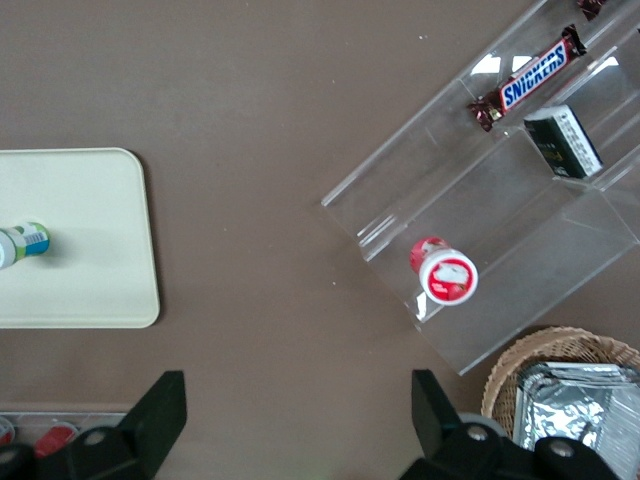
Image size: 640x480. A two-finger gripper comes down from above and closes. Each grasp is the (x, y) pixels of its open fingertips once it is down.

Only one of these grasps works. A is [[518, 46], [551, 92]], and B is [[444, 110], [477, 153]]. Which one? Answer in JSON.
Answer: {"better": "A", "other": "misses"}

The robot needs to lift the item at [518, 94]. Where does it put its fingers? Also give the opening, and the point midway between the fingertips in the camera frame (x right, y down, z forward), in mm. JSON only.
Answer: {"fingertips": [[524, 51], [543, 88]], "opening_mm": 51, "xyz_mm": [259, -211, 471]}

